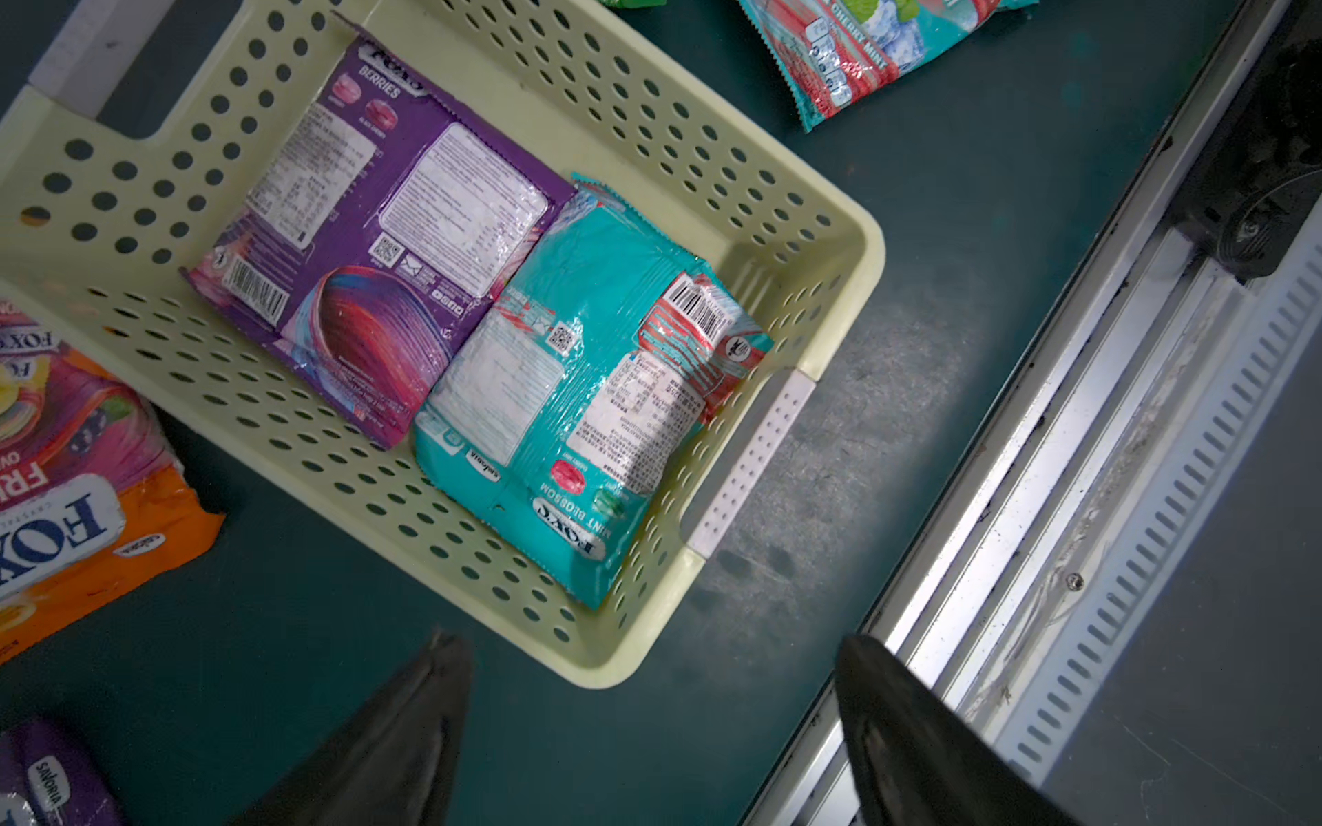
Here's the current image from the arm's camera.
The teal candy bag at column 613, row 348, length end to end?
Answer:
0.158 m
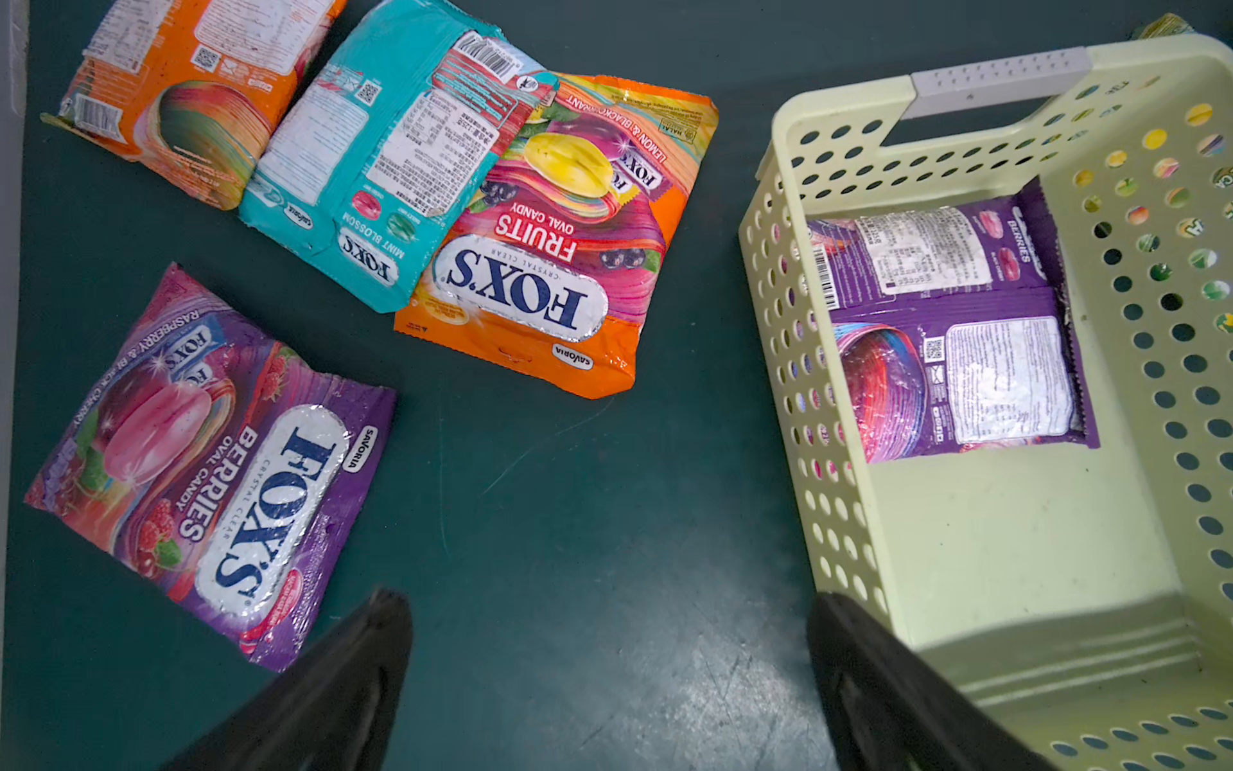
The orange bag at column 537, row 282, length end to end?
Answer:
0.172 m
